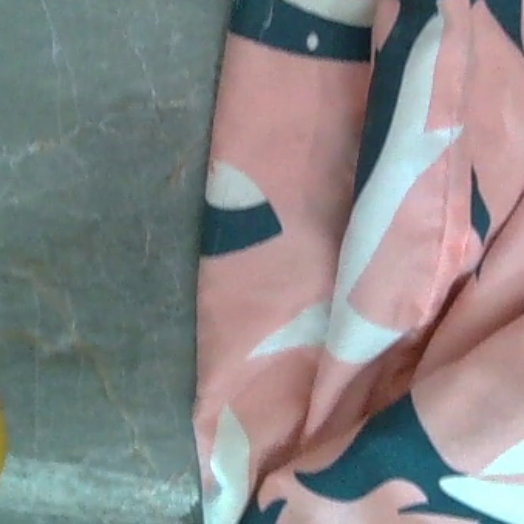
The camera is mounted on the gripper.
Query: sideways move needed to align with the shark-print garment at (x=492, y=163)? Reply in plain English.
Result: I need to move sideways to line up with the shark-print garment at (x=492, y=163), and the move is 0.059 meters to the right.
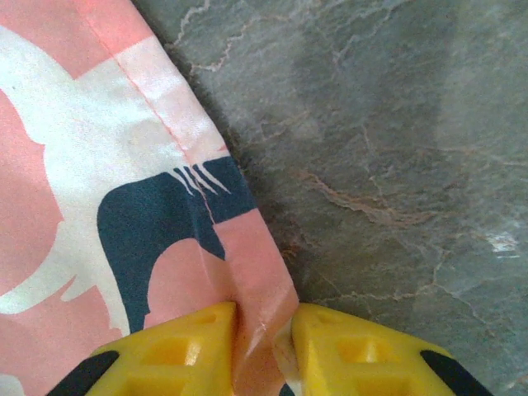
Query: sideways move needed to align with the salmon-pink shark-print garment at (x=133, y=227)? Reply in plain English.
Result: I need to move sideways to line up with the salmon-pink shark-print garment at (x=133, y=227), and the move is 0.036 meters to the left.
